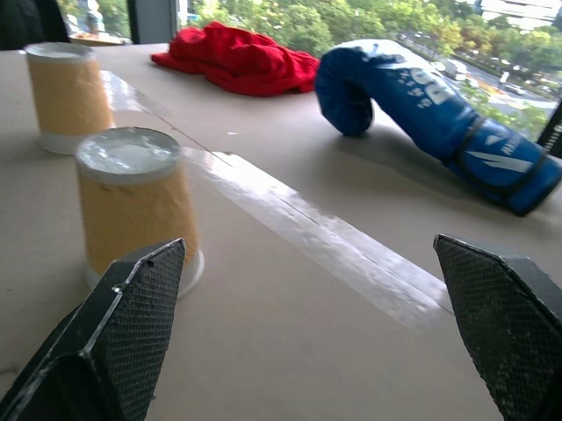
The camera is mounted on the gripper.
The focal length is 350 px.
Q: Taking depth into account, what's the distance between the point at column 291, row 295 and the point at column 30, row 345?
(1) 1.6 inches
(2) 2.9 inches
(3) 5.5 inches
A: (3)
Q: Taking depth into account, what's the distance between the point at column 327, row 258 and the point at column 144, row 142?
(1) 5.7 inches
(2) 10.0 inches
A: (1)
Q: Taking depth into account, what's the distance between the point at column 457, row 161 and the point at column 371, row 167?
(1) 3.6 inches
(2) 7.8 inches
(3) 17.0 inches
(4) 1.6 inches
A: (1)
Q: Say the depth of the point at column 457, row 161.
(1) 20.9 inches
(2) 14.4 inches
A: (2)
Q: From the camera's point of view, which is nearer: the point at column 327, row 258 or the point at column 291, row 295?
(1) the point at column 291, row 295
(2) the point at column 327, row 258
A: (1)
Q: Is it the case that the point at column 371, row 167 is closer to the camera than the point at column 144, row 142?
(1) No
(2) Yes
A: (1)
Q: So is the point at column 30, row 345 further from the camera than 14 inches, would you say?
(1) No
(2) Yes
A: (1)
